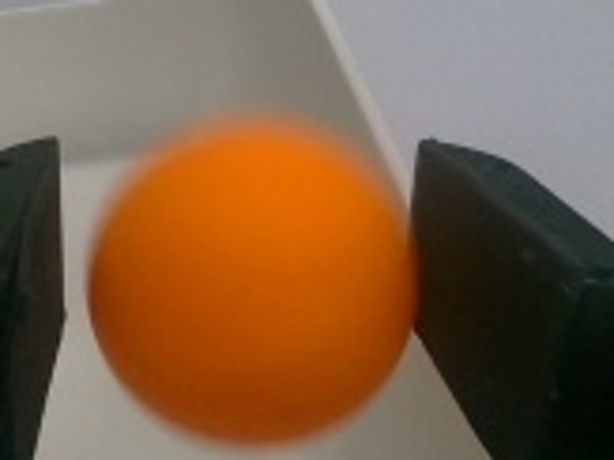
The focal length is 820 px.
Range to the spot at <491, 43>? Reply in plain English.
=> 31.1 centimetres, roughly.
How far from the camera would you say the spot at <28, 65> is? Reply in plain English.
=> That's 21.5 centimetres.
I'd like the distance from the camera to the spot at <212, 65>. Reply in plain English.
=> 22.5 centimetres or so.
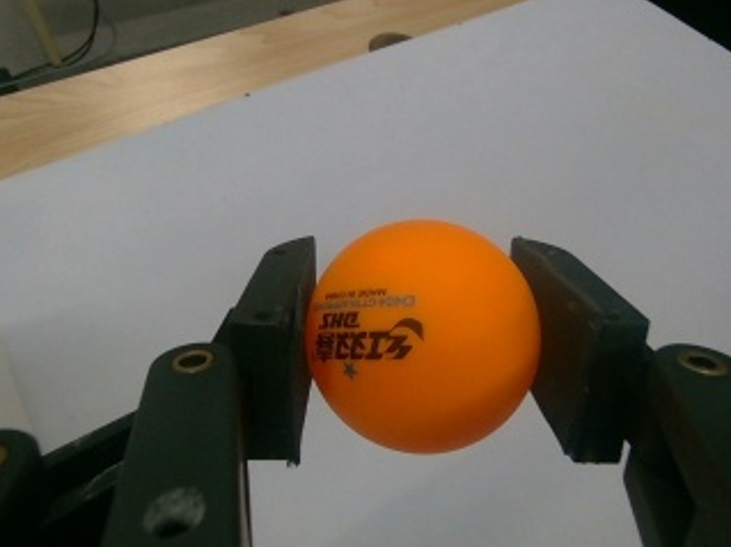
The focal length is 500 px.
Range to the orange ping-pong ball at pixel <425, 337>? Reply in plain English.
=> 7.8 centimetres, roughly.
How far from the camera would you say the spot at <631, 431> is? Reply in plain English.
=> That's 7.6 centimetres.
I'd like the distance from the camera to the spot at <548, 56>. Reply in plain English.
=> 40.6 centimetres or so.
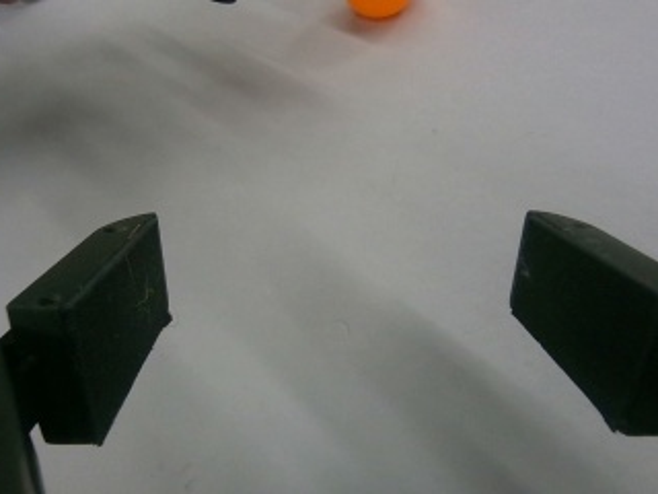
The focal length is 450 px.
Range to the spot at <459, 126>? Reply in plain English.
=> 18.1 centimetres, roughly.
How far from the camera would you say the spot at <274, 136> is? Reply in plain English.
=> That's 19.7 centimetres.
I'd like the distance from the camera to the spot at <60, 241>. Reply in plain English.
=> 18.7 centimetres or so.
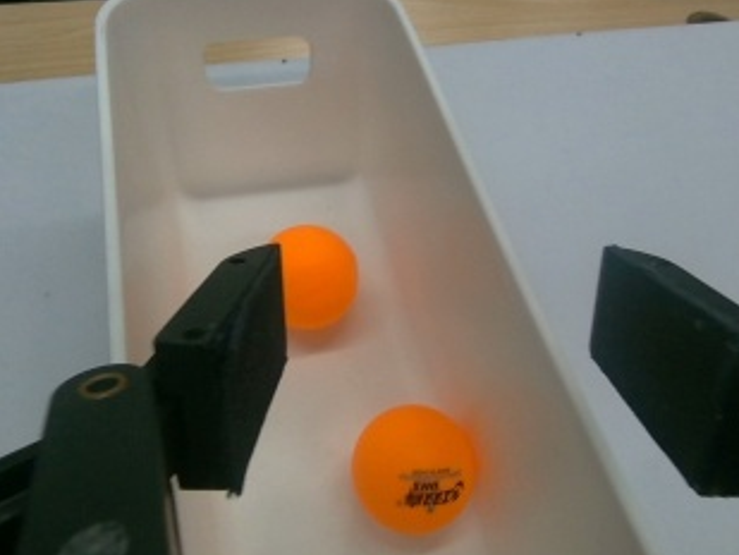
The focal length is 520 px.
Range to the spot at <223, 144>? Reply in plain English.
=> 22.8 centimetres, roughly.
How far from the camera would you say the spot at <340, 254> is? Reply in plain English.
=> That's 20.1 centimetres.
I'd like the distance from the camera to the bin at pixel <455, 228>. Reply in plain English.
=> 15.9 centimetres or so.
